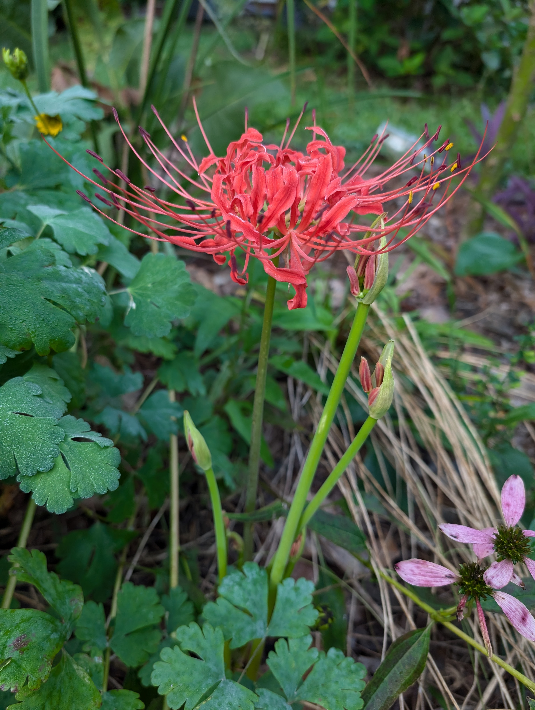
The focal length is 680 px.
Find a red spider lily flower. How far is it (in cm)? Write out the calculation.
Location: (282, 199)
Endpoints: (94, 205), (458, 188)
Size in the image = √((458 - 94)² + (205 - 188)²) = 364 px
True size ≈ 17.9 cm
Distance = focal length × true size / size in the image = 680 × 17.9 / 364 = 33.4 cm
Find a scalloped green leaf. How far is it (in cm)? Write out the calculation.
Location: (254, 606)
Endpoints: (204, 608), (316, 610)
Size in the image = √((316 - 204)² + (610 - 608)²) = 112 px
True size ≈ 5.9 cm
Distance = focal length × true size / size in the image = 680 × 5.9 / 112 = 35.8 cm
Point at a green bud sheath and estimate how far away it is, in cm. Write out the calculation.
Location: (197, 444)
Endpoints: (184, 412), (207, 470)
Size in the image = √((207 - 184)² + (470 - 412)²) = 62 px
True size ≈ 3.3 cm
Distance = focal length × true size / size in the image = 680 × 3.3 / 62 = 36.2 cm
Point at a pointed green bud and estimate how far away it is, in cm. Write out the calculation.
Location: (385, 386)
Endpoints: (376, 418), (391, 340)
Size in the image = √((391 - 376)² + (418 - 340)²) = 79 px
True size ≈ 3.9 cm
Distance = focal length × true size / size in the image = 680 × 3.9 / 79 = 33.6 cm
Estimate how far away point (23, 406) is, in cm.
33.6
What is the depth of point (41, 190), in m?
0.45
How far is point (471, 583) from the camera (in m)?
0.34
